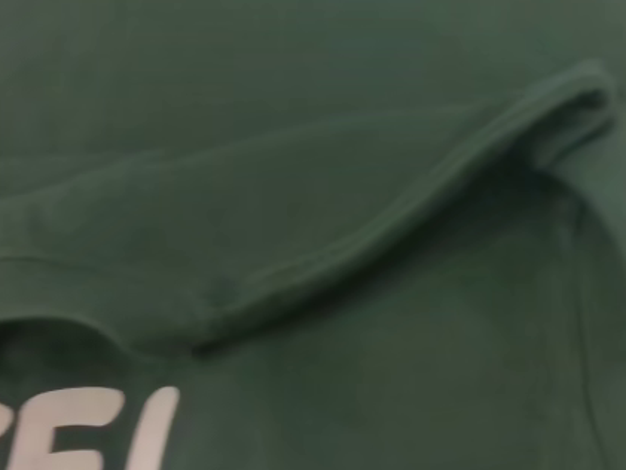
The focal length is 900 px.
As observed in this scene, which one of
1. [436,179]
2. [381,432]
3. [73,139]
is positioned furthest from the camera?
[73,139]

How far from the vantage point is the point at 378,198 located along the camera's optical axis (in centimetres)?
30.5

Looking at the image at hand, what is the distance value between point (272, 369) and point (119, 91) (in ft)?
0.51

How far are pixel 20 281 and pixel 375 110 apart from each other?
0.461 ft

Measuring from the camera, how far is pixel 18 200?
35.3 cm

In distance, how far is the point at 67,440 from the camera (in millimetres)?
285

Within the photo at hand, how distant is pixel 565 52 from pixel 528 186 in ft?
0.19

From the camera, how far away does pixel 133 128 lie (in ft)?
1.18

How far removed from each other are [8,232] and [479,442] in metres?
0.19

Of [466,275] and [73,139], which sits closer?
[466,275]

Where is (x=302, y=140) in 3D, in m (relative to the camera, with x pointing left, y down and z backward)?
(0.004, -0.035, -0.330)

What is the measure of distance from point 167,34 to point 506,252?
186 millimetres

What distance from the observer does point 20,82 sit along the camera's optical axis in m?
0.40

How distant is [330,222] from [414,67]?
0.236 ft

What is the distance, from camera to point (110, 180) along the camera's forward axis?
0.35 m

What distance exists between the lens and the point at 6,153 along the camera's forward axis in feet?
1.22

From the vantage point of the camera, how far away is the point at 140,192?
0.34m

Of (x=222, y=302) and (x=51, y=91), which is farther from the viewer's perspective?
(x=51, y=91)

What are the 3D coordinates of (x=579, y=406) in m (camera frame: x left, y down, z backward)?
(-0.072, 0.047, -0.241)

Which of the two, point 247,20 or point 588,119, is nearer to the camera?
point 588,119

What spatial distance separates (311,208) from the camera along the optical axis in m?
0.31

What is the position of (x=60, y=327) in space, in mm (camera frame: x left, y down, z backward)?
(86, 32, -308)

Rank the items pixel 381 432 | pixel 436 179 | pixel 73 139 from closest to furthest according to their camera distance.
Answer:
pixel 381 432
pixel 436 179
pixel 73 139
